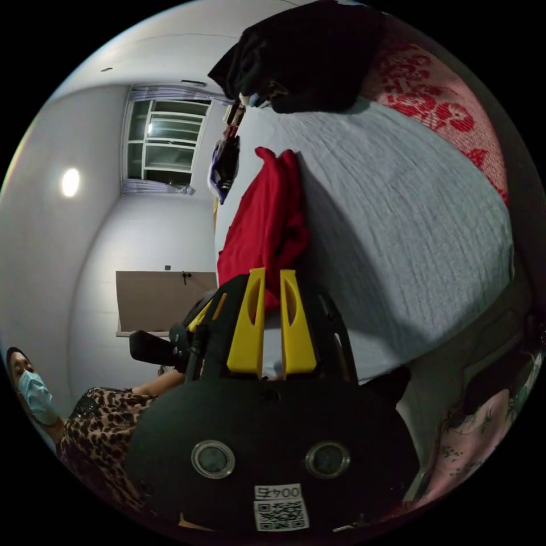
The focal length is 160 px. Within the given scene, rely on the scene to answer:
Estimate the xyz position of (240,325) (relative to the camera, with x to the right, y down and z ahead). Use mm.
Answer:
(-17, 24, 75)

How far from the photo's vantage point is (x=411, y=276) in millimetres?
108

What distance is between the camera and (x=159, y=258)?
2317 mm

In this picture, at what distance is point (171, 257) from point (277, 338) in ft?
9.254

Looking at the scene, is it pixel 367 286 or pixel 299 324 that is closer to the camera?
pixel 299 324

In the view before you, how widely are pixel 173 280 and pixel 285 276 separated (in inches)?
84.72

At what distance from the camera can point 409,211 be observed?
105mm

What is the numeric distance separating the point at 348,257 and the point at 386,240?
0.158 ft

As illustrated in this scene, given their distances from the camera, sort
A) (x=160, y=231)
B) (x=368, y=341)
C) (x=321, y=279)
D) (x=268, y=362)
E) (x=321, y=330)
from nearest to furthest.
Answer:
(x=321, y=330)
(x=368, y=341)
(x=321, y=279)
(x=268, y=362)
(x=160, y=231)

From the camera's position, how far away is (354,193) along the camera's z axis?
156 millimetres

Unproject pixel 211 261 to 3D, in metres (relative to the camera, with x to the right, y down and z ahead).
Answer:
(-1.129, -0.283, 2.699)

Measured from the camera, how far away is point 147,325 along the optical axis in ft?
5.383

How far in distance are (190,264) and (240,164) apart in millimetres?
2376

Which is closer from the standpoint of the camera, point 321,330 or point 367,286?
point 321,330

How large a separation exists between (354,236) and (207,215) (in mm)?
3561

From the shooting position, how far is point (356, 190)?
153mm

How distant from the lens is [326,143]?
18.1 centimetres

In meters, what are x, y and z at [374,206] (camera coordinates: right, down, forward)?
(0.105, -0.074, 0.136)

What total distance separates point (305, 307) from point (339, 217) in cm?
14.3

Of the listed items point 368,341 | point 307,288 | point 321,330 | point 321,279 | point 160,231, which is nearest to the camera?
point 321,330

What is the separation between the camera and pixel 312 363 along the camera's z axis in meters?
0.061

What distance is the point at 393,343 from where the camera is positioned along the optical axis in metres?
0.117

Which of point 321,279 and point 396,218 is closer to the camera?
point 396,218
